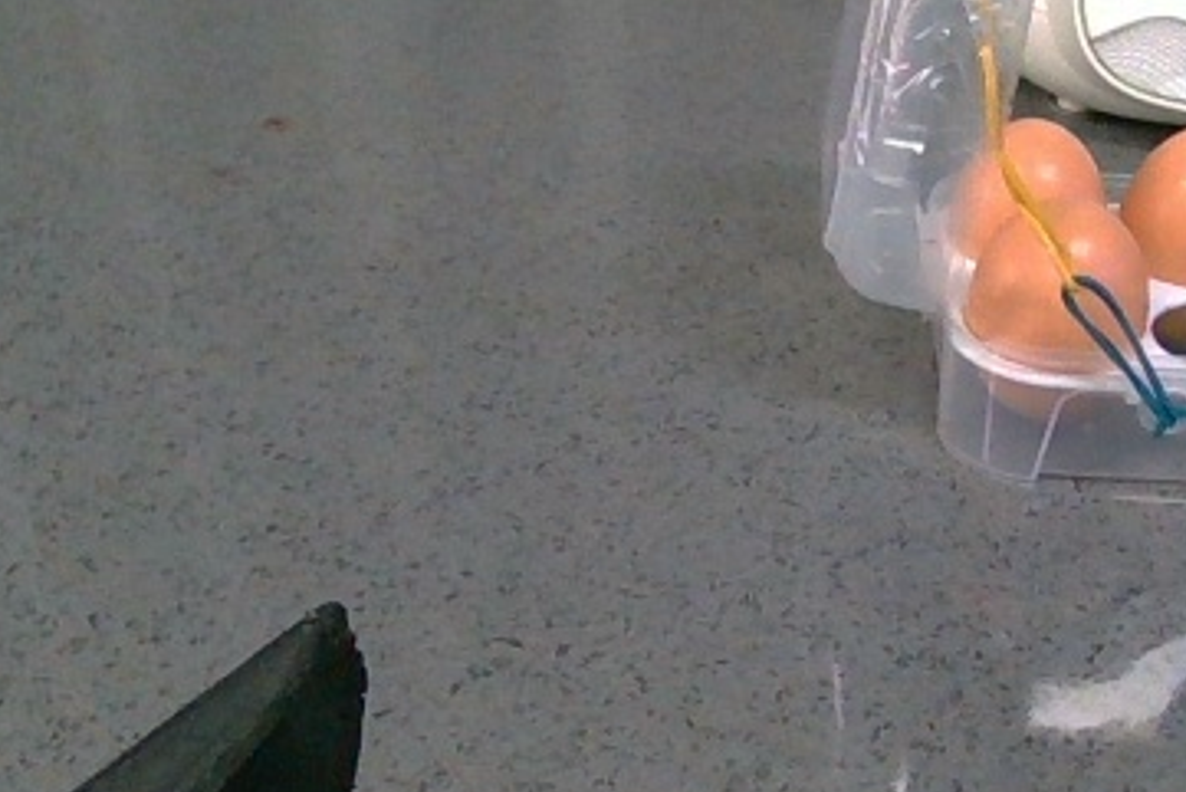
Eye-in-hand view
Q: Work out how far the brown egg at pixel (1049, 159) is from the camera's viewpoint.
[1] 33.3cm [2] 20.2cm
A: 1
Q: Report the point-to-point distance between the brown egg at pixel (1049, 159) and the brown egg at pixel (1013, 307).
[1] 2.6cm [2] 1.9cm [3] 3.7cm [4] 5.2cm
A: 4
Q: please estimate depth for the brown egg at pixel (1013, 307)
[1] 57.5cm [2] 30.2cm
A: 2
